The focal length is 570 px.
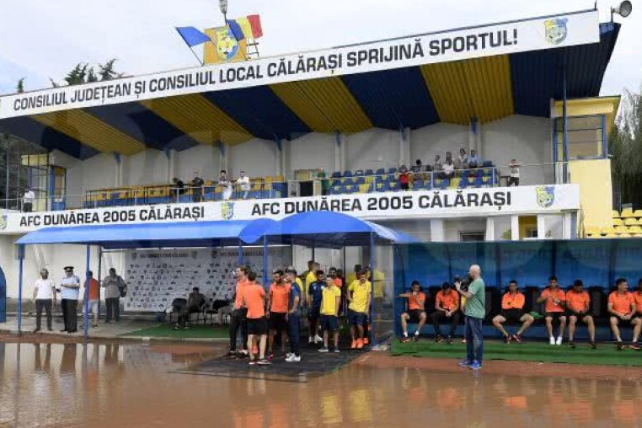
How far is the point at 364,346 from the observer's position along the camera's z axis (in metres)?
11.8

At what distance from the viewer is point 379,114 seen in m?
19.6

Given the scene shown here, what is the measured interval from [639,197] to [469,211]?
8.86m

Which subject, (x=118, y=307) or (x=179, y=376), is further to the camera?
(x=118, y=307)

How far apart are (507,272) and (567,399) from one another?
15.9 feet

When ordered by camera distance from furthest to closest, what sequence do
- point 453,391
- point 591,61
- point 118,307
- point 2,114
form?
point 2,114, point 118,307, point 591,61, point 453,391

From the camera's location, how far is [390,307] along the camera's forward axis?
49.8ft

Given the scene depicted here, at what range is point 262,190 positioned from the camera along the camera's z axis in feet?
67.2

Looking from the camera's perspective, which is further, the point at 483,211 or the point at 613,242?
the point at 483,211

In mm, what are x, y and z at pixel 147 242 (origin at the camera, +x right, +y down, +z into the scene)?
(-4963, 837, 16939)

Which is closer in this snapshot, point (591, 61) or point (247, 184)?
point (591, 61)

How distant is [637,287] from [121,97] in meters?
17.4

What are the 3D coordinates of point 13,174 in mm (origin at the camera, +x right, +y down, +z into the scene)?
(-14375, -1794, 28504)

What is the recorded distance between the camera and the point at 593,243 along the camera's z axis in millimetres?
11093

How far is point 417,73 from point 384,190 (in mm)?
3652

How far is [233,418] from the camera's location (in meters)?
6.67

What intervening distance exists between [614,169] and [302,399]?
17.8m

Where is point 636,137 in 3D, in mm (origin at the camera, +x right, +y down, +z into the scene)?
(11450, -2779, 19748)

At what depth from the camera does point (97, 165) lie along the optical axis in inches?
1008

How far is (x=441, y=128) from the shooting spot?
19918mm

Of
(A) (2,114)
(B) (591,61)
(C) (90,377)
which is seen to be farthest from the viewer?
(A) (2,114)

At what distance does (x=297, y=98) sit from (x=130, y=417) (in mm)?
13986

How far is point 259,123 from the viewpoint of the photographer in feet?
69.7
